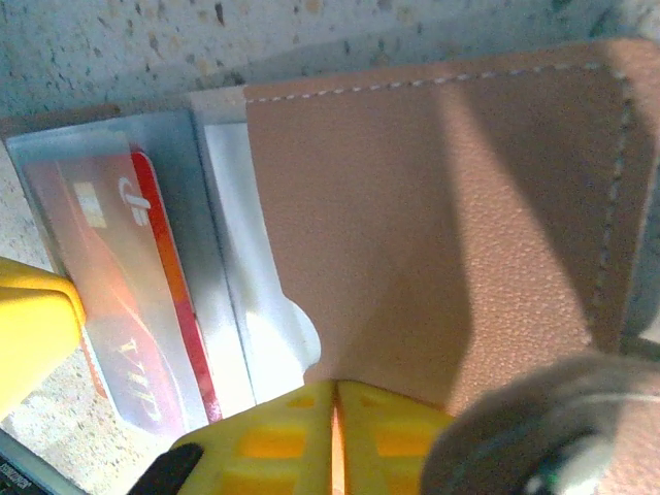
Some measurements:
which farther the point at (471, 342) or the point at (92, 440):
point at (92, 440)
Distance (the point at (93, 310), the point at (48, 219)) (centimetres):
2.9
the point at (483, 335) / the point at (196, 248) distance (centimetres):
6.3
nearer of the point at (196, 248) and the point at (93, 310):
point at (196, 248)
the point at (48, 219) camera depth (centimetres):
11.5
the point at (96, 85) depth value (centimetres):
10.0
